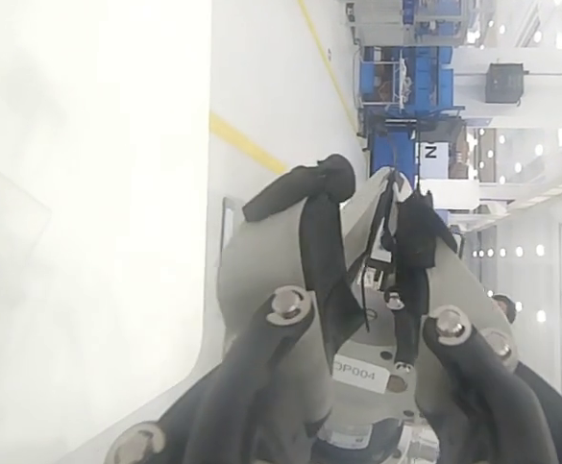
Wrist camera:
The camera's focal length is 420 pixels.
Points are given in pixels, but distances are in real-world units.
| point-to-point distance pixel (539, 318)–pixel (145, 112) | 289 inches |
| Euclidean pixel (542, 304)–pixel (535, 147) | 101 inches |
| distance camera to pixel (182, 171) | 22 inches |
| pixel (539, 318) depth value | 245 inches |
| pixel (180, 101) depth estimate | 22 inches |
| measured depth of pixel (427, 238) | 5 inches |
